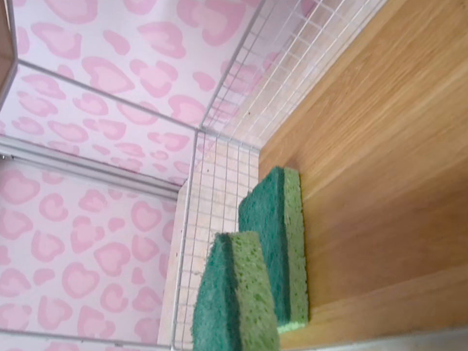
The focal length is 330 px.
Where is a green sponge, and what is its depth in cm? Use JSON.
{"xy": [269, 210], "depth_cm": 25.7}
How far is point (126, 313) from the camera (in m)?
0.726
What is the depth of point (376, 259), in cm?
17.6
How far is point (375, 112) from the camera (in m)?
0.199
